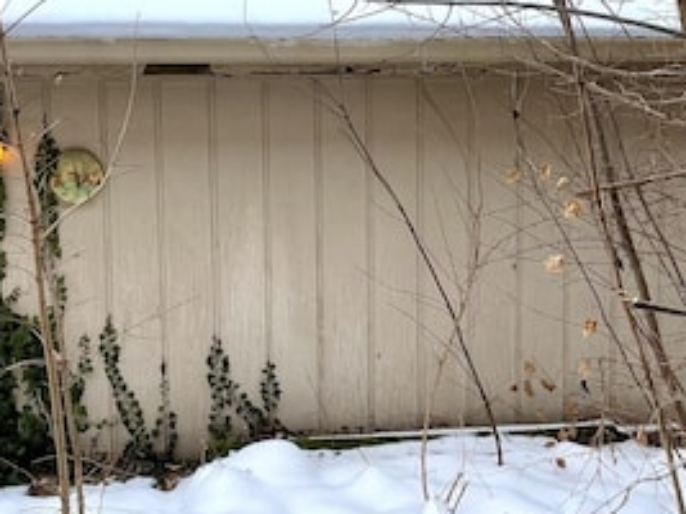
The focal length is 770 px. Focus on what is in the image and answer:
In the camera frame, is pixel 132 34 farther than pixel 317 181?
No

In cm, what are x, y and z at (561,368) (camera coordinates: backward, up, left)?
(-449, -61, -119)

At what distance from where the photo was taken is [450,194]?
13.9ft

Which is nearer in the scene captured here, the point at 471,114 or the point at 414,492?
the point at 414,492

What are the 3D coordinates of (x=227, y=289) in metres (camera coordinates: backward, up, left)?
(-4.09, -0.17, 0.62)

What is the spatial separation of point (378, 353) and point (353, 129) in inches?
48.0

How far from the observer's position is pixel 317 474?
3.64 metres

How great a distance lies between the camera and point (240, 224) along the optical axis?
4057 millimetres

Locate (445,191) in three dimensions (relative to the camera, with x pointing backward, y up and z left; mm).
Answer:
(-4241, 361, -541)

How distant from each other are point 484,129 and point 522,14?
2.95ft

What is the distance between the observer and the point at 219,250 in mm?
4052

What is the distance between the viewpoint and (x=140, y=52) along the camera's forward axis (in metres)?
3.35

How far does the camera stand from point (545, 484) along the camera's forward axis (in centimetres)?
361

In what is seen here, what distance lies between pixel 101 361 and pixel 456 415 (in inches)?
76.3

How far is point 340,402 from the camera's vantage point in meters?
4.28

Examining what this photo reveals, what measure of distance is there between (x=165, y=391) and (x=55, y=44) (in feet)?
6.14

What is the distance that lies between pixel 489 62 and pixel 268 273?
155 cm

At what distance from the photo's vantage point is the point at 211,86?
3.91 meters

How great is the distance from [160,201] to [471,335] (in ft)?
6.01

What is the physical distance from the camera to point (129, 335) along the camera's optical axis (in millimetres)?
4015

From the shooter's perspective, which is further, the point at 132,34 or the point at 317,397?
the point at 317,397
